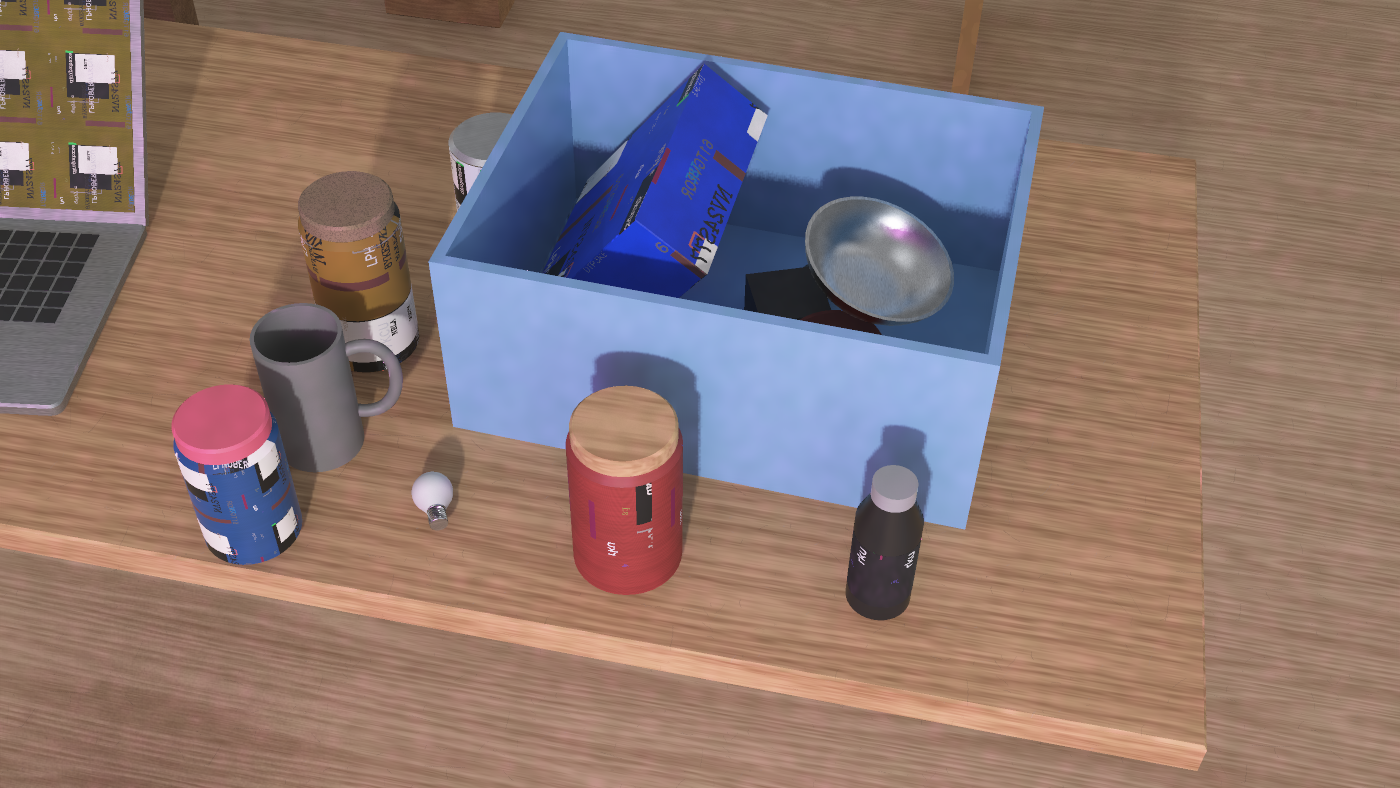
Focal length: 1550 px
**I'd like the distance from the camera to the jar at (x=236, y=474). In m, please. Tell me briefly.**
Along the camera's viewing axis, the jar at (x=236, y=474) is 1.038 m out.

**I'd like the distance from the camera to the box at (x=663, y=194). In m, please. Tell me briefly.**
Along the camera's viewing axis, the box at (x=663, y=194) is 1.136 m out.

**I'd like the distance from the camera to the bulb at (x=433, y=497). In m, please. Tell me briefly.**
Along the camera's viewing axis, the bulb at (x=433, y=497) is 1.126 m out.

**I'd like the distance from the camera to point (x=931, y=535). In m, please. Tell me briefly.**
Along the camera's viewing axis, point (x=931, y=535) is 1.139 m out.

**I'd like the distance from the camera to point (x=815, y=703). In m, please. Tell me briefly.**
Along the camera's viewing axis, point (x=815, y=703) is 1.909 m out.

